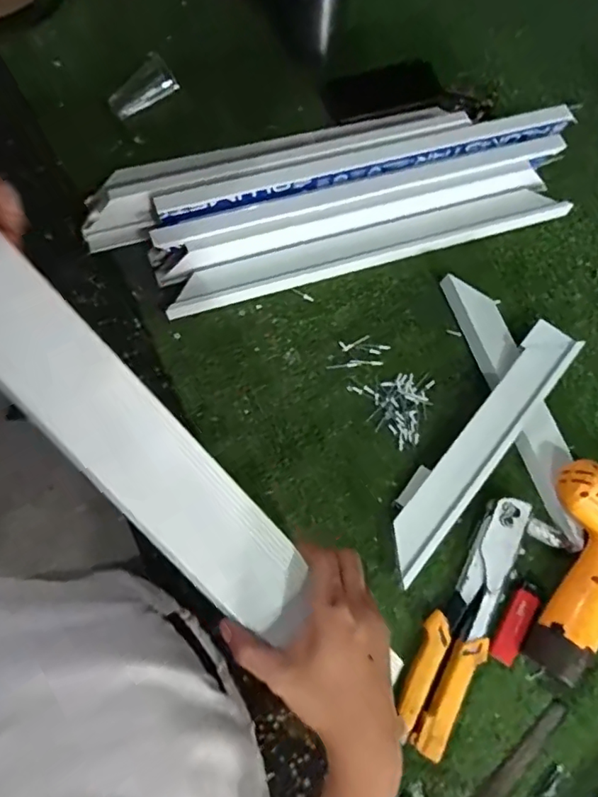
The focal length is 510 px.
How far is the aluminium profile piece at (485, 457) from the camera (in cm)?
53.9
